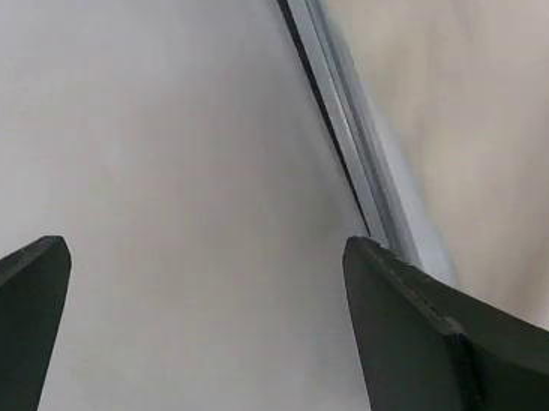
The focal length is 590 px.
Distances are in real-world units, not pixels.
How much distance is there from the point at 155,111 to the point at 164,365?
0.443ft

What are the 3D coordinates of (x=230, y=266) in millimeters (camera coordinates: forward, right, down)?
(320, -25, 33)

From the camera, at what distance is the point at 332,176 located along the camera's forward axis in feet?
1.107

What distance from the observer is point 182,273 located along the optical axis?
1.014 feet

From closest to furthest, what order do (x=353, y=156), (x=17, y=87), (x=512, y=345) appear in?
1. (x=512, y=345)
2. (x=17, y=87)
3. (x=353, y=156)

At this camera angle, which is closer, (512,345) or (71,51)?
(512,345)

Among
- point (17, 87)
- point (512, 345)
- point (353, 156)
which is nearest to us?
point (512, 345)

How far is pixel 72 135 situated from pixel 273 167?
10.8 centimetres

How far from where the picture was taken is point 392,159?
0.311m

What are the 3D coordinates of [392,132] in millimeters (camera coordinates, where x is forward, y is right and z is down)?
(304, 60, -38)

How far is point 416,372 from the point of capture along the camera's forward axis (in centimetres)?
9.8

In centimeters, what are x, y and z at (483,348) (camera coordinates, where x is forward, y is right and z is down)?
(7.8, 2.7, 1.8)

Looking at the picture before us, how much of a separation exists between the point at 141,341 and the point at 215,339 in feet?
0.136

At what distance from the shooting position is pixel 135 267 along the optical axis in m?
0.297

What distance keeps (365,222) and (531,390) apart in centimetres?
29.3

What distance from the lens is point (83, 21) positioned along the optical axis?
0.879 feet

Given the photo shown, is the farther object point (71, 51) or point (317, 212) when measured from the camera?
point (317, 212)

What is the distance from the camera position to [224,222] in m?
0.315

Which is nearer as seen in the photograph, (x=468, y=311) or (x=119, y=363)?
(x=468, y=311)

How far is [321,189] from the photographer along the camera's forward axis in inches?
13.20

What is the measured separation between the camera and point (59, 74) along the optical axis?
26.7 cm

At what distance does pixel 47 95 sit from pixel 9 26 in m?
0.035

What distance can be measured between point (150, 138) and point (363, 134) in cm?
11.3
